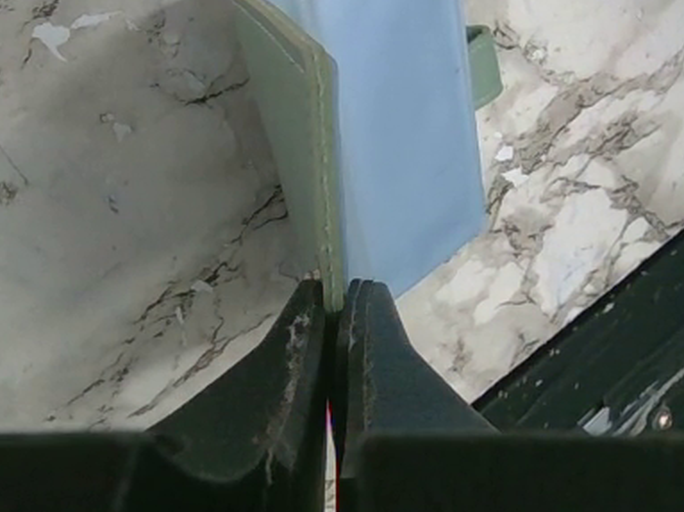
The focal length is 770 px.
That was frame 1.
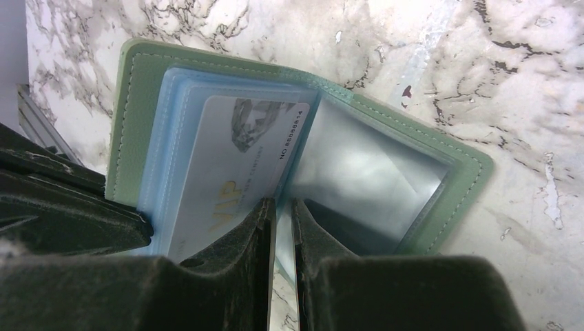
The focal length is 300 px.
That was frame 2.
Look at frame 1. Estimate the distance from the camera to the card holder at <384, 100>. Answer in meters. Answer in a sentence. The estimated depth of the card holder at <384, 100> from the camera is 0.209 meters.
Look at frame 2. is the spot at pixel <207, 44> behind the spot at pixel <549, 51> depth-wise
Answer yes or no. Yes.
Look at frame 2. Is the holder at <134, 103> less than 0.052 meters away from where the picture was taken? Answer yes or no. No.
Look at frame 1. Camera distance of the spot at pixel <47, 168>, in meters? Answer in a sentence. The camera is separated from the spot at pixel <47, 168> by 0.189 meters.
